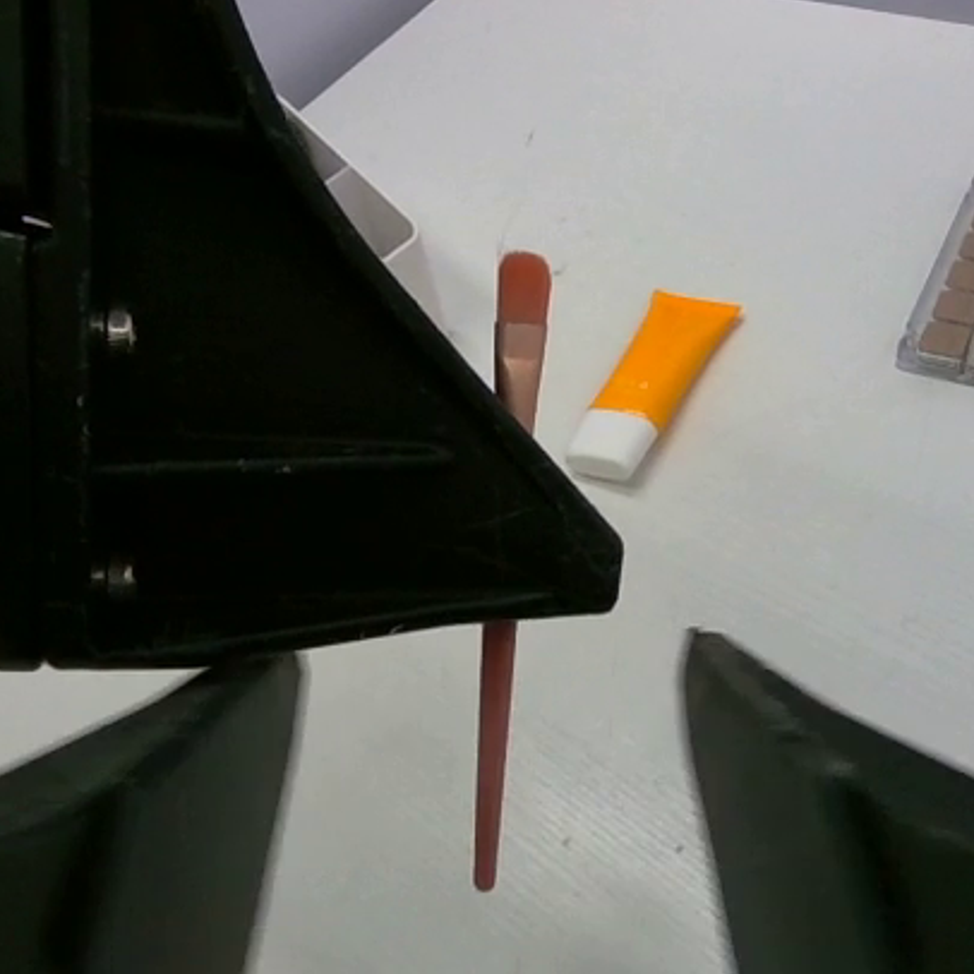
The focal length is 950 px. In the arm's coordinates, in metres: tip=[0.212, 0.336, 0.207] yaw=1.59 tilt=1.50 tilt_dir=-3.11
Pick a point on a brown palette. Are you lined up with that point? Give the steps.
Brown palette: at (970, 329)
Going straight down, the gripper lands at: (486, 651)
Gap right in the image ≈ 0.169 m
Gap up in the image ≈ 0.240 m
Image right, in the arm's axes = (cos(yaw), sin(yaw)) = (cos(1.59), sin(1.59)) = (-0.019, 1.000)
Image up, in the arm's axes = (-sin(yaw), cos(yaw)) = (-1.000, -0.019)
Move = gap right · image right + gap up · image up = 0.169 · (-0.019, 1.000) + 0.240 · (-1.000, -0.019) = (-0.243, 0.164) m
Goal = tip + move = (0.212, 0.336) + (-0.243, 0.164) = (-0.031, 0.500) m
Length of the move = √((-0.243)² + 0.164²) = 0.293 m
Lined up (within 0.02 m)? 0.293 ≥ 0.02, so no
